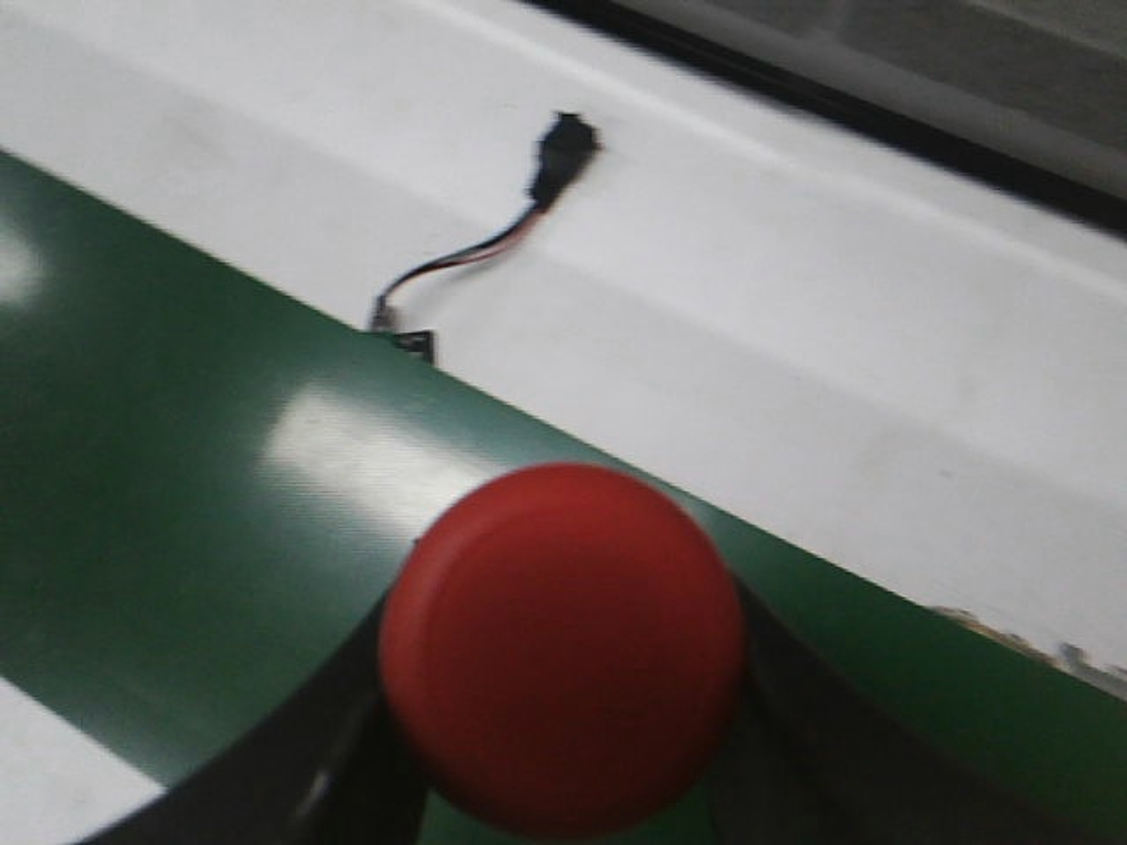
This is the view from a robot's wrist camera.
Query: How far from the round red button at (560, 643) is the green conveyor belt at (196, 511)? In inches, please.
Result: ~9.0 in
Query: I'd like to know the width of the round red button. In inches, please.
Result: ~1.4 in
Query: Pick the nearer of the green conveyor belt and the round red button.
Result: the round red button
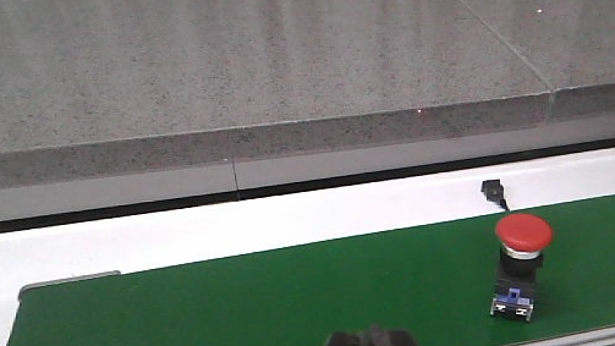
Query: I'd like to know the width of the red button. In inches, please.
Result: ~1.5 in
